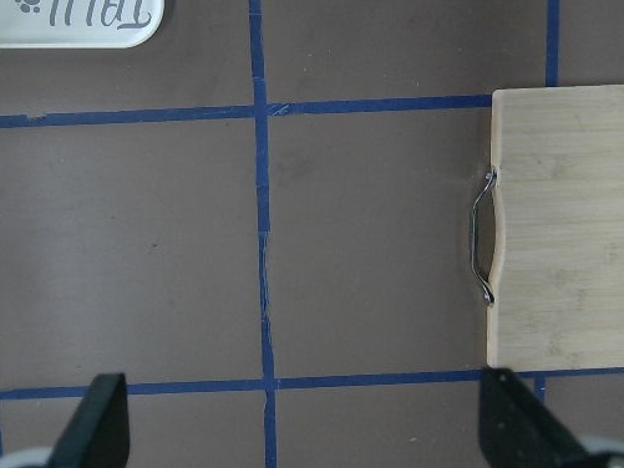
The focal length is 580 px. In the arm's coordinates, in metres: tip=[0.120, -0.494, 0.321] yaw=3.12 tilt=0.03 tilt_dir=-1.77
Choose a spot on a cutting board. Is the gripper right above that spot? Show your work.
Cutting board: pixel (571, 278)
Going straight down, the gripper lands at: (270, 212)
Offset right in the picture ≈ 0.246 m
Offset up in the picture ≈ -0.058 m
Picture right, in the arm's axes = (cos(yaw), sin(yaw)) = (cos(3.12), sin(3.12)) = (-1.000, 0.022)
Picture up, in the arm's axes = (-sin(yaw), cos(yaw)) = (-0.022, -1.000)
Move = offset right * picture right + offset up * picture up = 0.246 * (-1.000, 0.022) + (-0.058) * (-0.022, -1.000) = (-0.245, 0.063) m
New position = tip + move = (0.120, -0.494) + (-0.245, 0.063) = (-0.125, -0.431) m
Distance to move = sqrt((-0.245)^2 + 0.063^2) = 0.253 m
Lined up (within 0.02 m)? 0.253 >= 0.02, so no
